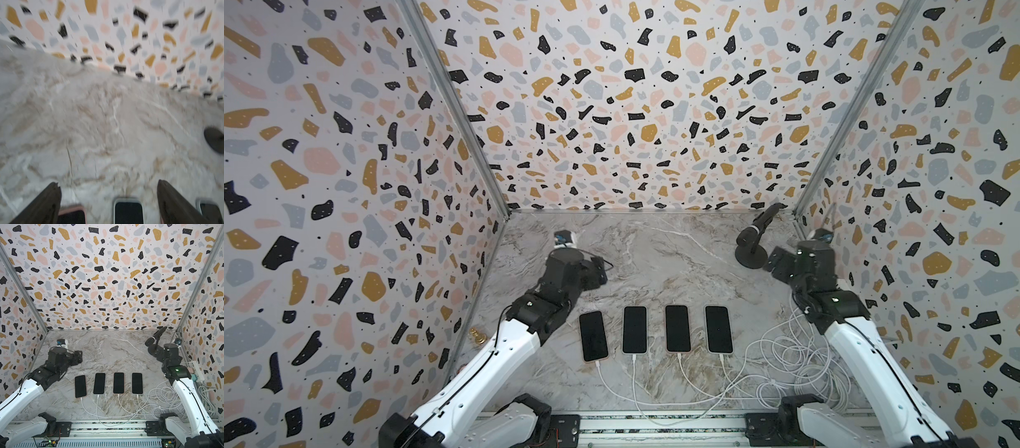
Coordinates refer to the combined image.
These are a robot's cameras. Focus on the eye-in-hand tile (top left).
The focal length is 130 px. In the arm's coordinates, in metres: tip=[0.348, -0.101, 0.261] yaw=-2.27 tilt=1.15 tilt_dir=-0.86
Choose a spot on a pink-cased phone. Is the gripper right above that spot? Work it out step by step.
Pink-cased phone: pixel (71, 215)
Where the gripper would land: (73, 207)
Error right in the image ≈ -0.002 m
Error up in the image ≈ -0.012 m
Image right, in the arm's axes = (cos(yaw), sin(yaw)) = (cos(-2.27), sin(-2.27)) = (-0.644, -0.765)
Image up, in the arm's axes = (-sin(yaw), cos(yaw)) = (0.765, -0.644)
Move = error right · image right + error up · image up = -0.002 · (-0.644, -0.765) + (-0.012) · (0.765, -0.644) = (-0.008, 0.009) m
Target = tip + move = (0.348, -0.101) + (-0.008, 0.009) = (0.340, -0.092) m
Distance to move = √((-0.008)² + 0.009²) = 0.012 m
Lined up (within 0.02 m)? 0.012 < 0.02, so yes
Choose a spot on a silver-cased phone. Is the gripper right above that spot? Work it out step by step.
Silver-cased phone: pixel (128, 211)
Where the gripper would land: (73, 207)
Error right in the image ≈ 0.127 m
Error up in the image ≈ -0.005 m
Image right, in the arm's axes = (cos(yaw), sin(yaw)) = (cos(-2.27), sin(-2.27)) = (-0.644, -0.765)
Image up, in the arm's axes = (-sin(yaw), cos(yaw)) = (0.765, -0.644)
Move = error right · image right + error up · image up = 0.127 · (-0.644, -0.765) + (-0.005) · (0.765, -0.644) = (-0.086, -0.094) m
Target = tip + move = (0.348, -0.101) + (-0.086, -0.094) = (0.262, -0.195) m
Distance to move = √((-0.086)² + (-0.094)²) = 0.127 m
Lined up (within 0.02 m)? 0.127 ≥ 0.02, so no
